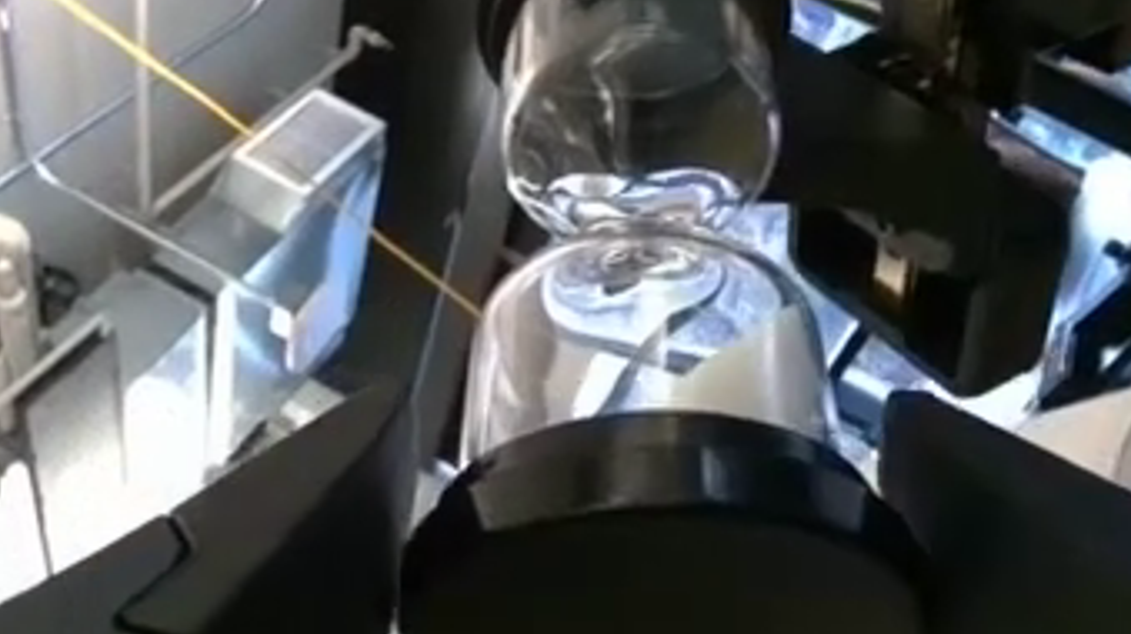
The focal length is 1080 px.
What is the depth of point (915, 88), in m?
0.200
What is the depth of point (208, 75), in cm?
362.1
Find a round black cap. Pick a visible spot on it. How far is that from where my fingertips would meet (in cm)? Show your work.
Where the fingertips would meet: pixel (643, 433), depth ≈ 11.0 cm
Round black cap: pixel (662, 562), depth ≈ 8.5 cm
Ahead = object depth - fingertip depth = 8.5 - 11.0 = -2.5 cm
Right of the fingertips ≈ -0.1 cm
Down from the fingertips ≈ 0.6 cm
Total distance = √(ahead² + right² + down²) = √((-2.5)² + (-0.1)² + 0.6²) = 2.6 cm
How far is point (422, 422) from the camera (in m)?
5.443
